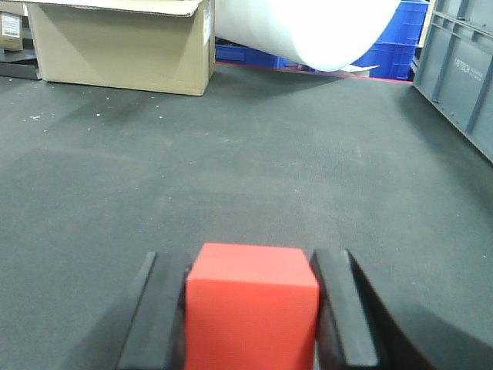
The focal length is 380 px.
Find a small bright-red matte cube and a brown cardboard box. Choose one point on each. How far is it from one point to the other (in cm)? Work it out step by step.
Small bright-red matte cube: pixel (252, 312), depth ≈ 9.5 cm
Brown cardboard box: pixel (124, 50), depth ≈ 101.1 cm
Gap in the image plane ≈ 48.3 cm
Depth gap = 101.1 - 9.5 = 91.6 cm
Distance = √(gap in the image plane² + depth gap²) = √(48.3² + 91.6²) = 103.6 cm
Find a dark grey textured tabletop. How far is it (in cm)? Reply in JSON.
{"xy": [254, 170], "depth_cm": 73.0}
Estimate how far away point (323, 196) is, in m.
0.667
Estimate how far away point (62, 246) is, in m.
0.527
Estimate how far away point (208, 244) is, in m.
0.113
